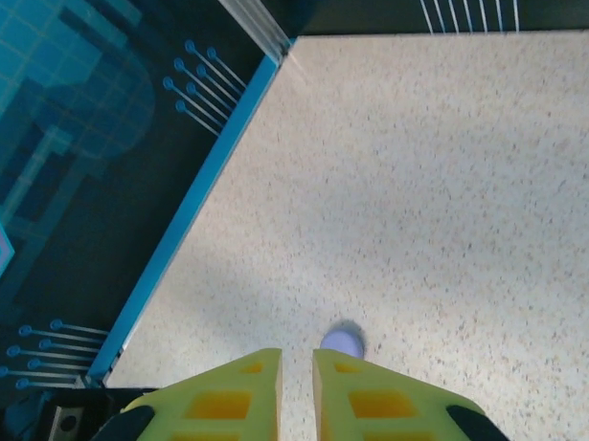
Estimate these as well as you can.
Input: Compute the depth of the point at [504, 260] in camera coordinates.
Output: Around 36.6 cm.
Input: How distant is the point at [366, 132] from the point at [520, 121]?
Output: Around 18.6 cm.
Input: From where the camera is, is the point at [362, 72] the more distant one compared to the point at [233, 32]? (Y/N)
Output: N.
Input: Find the distance between the point at [520, 121] and the camera.
Output: Around 40.9 cm.
